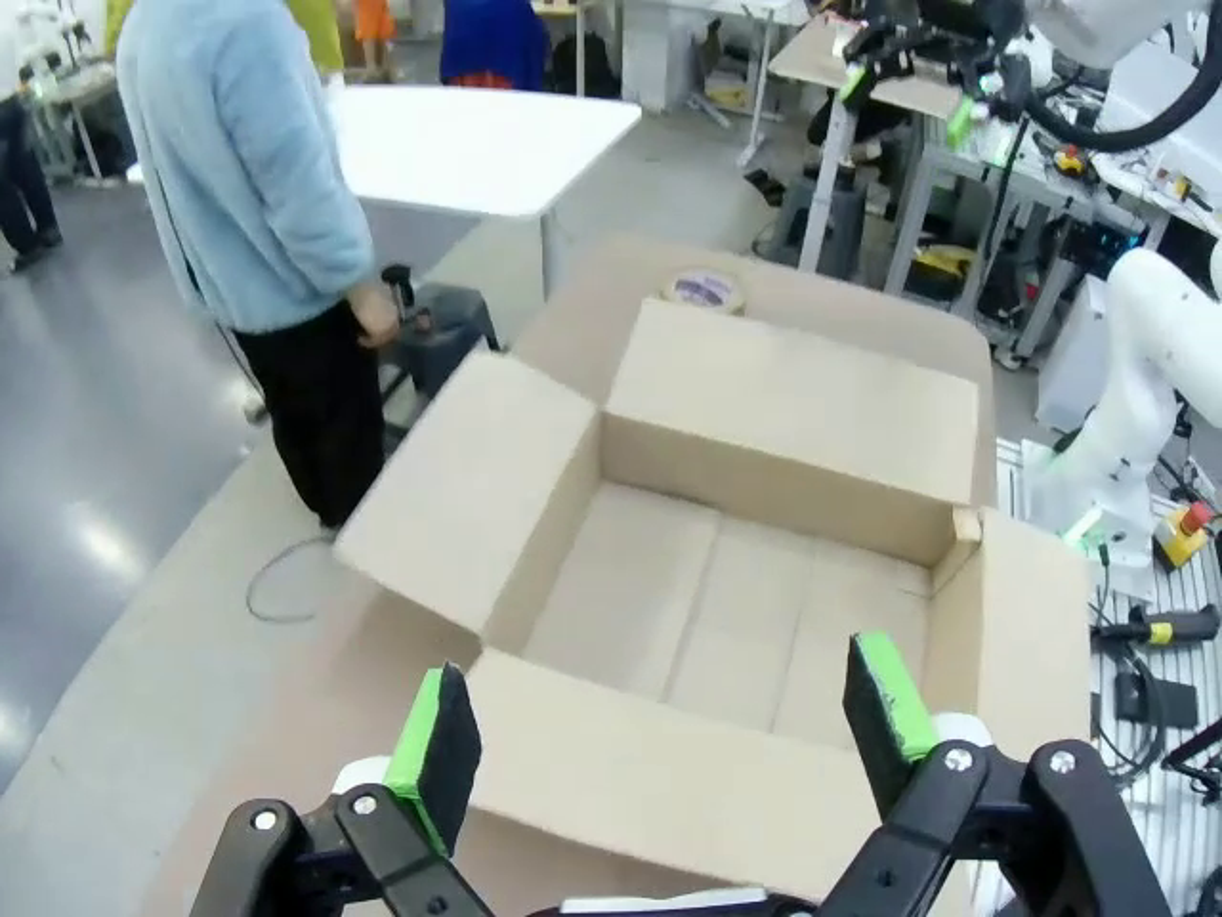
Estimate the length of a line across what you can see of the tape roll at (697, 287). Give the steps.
Real size: about 9.7 cm
Edge pixels: (670, 281), (744, 299)
Size in pixels = sqrt((744 - 670)^2 + (299 - 281)^2) = 76 px
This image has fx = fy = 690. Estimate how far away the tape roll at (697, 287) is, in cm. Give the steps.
Depth = focal length * real size / size in pixels = 690 * 9.7 / 76 = 88.1 cm
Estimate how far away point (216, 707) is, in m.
1.38
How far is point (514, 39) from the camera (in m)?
2.80
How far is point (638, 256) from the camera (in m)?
0.97
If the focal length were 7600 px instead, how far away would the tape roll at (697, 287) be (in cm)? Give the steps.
Depth = focal length * real size / size in pixels = 7600 * 9.7 / 76 = 970.0 cm
